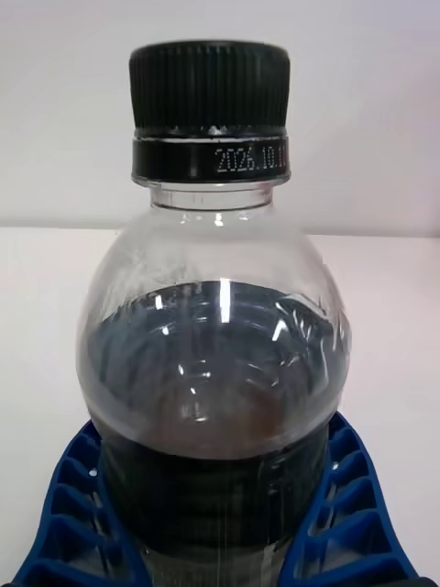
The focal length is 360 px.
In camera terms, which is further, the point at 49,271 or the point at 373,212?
the point at 373,212

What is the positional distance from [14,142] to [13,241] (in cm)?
9.4

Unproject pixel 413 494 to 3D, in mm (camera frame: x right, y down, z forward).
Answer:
(97, 99, 177)

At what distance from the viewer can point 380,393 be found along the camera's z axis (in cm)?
23.0

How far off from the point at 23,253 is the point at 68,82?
16.0 cm

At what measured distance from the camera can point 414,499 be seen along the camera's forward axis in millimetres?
175

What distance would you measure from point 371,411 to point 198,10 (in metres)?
0.318

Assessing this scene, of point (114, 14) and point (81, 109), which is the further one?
point (81, 109)

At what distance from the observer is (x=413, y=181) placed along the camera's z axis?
36.4 centimetres

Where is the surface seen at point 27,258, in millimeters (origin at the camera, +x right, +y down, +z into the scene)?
(-181, -35, 341)

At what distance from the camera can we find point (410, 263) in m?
0.361

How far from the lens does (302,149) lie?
0.343 m

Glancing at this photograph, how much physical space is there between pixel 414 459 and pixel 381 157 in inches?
10.94

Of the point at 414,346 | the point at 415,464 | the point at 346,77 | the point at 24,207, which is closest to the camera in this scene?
the point at 415,464

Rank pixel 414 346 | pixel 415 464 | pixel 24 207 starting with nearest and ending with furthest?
pixel 415 464
pixel 414 346
pixel 24 207

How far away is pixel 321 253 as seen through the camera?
367 millimetres

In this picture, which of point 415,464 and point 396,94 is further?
point 396,94

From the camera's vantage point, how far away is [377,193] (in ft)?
1.220

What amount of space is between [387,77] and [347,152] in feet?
0.218

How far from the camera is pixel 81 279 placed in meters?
0.318

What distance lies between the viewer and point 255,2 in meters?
0.275

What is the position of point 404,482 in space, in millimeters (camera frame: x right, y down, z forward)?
(95, 96, 182)
